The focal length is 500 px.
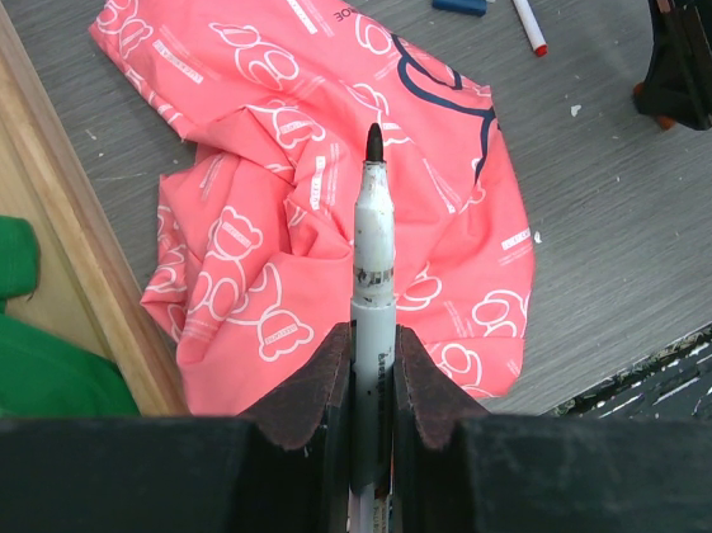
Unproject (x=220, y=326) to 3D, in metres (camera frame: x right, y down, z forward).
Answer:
(-0.077, 0.034, 0.284)

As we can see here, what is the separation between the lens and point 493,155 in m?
0.36

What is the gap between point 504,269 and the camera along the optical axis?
326 mm

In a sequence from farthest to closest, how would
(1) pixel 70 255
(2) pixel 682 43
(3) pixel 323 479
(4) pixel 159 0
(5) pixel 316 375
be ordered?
(4) pixel 159 0 → (1) pixel 70 255 → (2) pixel 682 43 → (5) pixel 316 375 → (3) pixel 323 479

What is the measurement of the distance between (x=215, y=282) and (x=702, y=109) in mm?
316

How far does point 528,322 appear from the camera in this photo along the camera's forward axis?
14.14 inches

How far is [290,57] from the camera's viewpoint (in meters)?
0.32

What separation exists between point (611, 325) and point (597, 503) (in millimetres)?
373

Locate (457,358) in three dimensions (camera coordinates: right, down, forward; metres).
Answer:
(0.065, 0.059, 0.316)

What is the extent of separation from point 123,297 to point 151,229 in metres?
0.06

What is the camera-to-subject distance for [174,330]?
0.33 metres

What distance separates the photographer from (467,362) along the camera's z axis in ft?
1.04

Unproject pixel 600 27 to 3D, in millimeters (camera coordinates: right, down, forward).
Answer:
(195, -191, 389)

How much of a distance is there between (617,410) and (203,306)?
29.6 cm

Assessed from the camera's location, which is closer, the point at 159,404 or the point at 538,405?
the point at 159,404

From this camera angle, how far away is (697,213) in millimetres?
369

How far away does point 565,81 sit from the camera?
383 mm

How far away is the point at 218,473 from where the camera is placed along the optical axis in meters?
0.04

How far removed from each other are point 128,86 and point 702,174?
446 mm

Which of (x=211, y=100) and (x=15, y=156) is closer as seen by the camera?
(x=211, y=100)

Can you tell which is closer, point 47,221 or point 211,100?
point 211,100

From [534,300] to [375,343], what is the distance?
28.6 centimetres

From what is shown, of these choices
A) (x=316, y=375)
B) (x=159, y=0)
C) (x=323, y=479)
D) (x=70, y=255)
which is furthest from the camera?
(x=159, y=0)
